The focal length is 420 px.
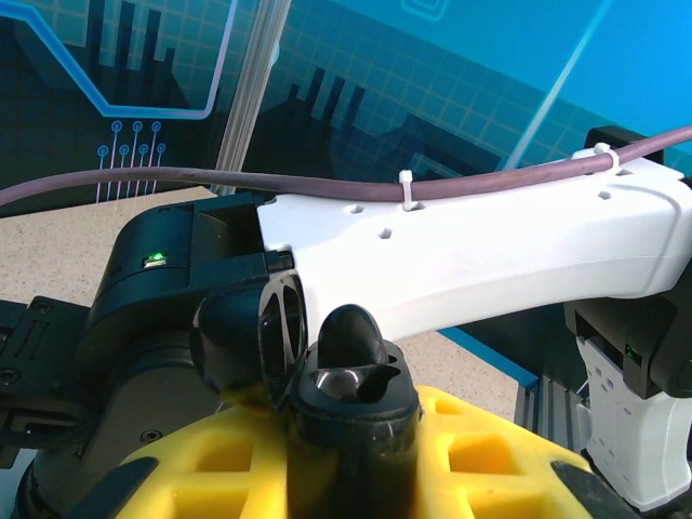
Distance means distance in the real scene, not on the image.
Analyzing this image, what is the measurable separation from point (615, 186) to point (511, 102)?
0.548 metres

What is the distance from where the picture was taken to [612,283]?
0.183 metres

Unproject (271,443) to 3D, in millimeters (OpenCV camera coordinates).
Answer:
(-12, 31, 70)

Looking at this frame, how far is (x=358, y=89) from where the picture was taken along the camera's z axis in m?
0.748

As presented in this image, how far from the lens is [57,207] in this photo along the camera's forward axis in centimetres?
61.5

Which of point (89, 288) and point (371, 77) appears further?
point (371, 77)

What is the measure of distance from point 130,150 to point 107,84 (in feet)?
0.370

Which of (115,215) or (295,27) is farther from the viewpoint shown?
(295,27)

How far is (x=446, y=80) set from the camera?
2.243ft

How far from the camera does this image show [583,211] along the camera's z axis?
0.530 feet

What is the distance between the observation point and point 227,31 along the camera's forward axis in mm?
721

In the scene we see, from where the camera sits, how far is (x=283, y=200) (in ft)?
0.547

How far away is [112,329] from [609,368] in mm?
282

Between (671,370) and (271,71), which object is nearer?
(671,370)

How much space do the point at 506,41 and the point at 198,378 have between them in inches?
27.13

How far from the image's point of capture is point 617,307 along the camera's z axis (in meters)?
0.226

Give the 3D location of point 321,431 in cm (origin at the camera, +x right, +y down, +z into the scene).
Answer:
(-0.4, 2.6, 6.3)
